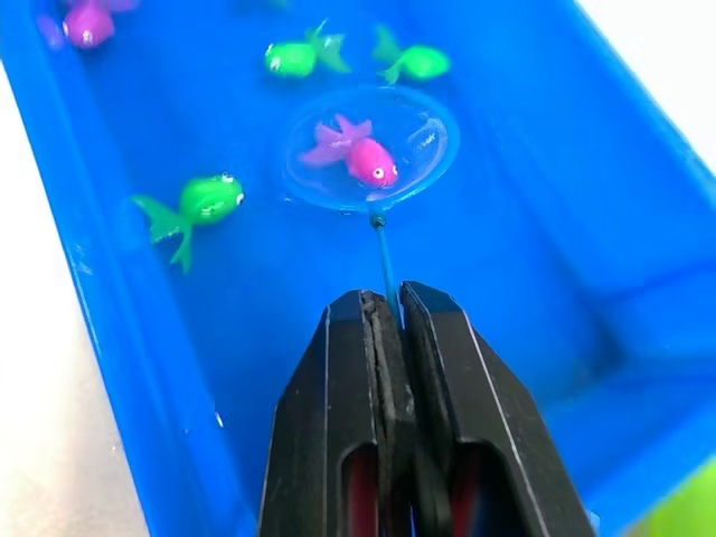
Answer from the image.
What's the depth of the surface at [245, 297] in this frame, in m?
The depth is 0.160m.
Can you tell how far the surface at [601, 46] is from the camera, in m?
It's roughly 0.145m from the lens.
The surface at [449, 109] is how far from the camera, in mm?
Close to 201mm.
